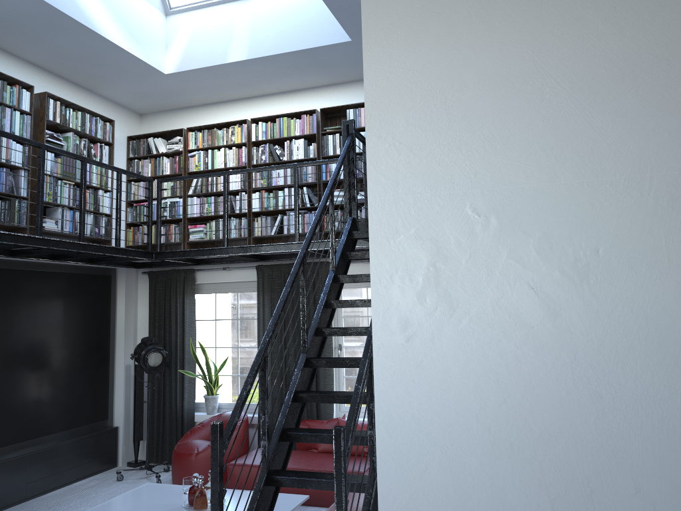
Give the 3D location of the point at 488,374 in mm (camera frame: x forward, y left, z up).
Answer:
(1775, -446, -429)

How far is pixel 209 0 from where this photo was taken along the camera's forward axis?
6.57 meters

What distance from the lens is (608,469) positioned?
1643 millimetres

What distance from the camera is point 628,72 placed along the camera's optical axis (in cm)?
174

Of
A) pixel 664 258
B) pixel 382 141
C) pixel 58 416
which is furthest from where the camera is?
pixel 58 416

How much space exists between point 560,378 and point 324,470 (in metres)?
4.31

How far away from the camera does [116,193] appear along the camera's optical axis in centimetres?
612

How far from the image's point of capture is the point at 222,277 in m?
7.34

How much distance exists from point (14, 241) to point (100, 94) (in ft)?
9.80

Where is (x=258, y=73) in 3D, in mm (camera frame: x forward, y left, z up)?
(6745, 940, 1811)

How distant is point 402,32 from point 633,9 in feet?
2.32

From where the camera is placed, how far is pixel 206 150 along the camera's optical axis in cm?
739

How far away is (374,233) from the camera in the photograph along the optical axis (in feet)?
6.37

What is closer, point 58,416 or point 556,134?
point 556,134

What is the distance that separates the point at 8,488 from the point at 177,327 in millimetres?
2391

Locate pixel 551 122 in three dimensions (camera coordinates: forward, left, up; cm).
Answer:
(180, -64, 33)

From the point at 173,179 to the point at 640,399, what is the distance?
5.77 m

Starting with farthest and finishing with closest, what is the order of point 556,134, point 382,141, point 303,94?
point 303,94 > point 382,141 > point 556,134

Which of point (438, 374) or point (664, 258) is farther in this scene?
point (438, 374)

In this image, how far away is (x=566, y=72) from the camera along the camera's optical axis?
1801 millimetres

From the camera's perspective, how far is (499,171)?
6.01ft

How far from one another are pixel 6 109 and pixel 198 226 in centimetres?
242
